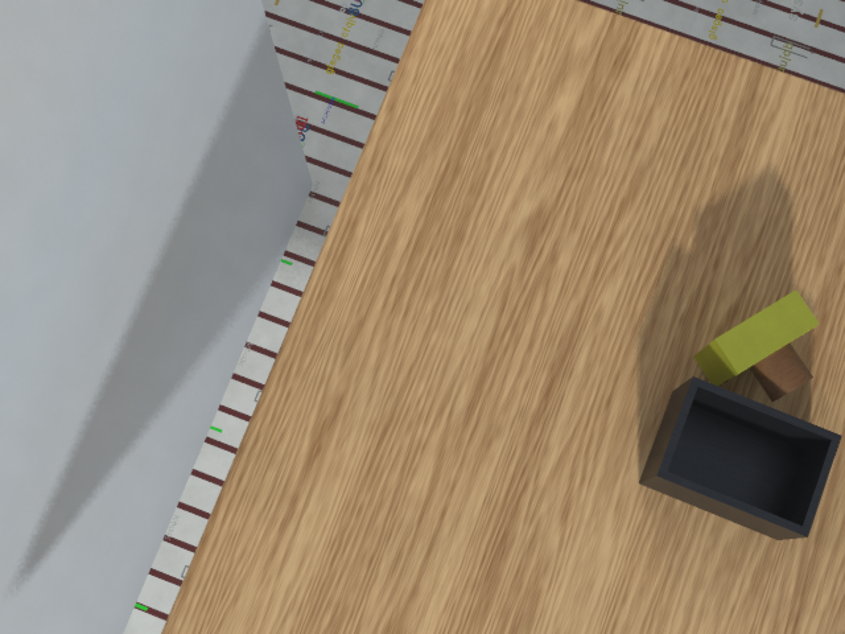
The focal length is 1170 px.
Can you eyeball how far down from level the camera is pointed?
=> 78°.
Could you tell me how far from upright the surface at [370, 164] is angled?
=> 90°.
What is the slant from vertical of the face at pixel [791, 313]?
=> 90°.
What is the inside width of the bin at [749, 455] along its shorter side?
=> 6.0 centimetres.
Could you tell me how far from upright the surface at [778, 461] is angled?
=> 90°.
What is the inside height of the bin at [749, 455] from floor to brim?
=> 6.0 centimetres.
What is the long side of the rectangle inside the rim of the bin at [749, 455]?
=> 9.2 centimetres.
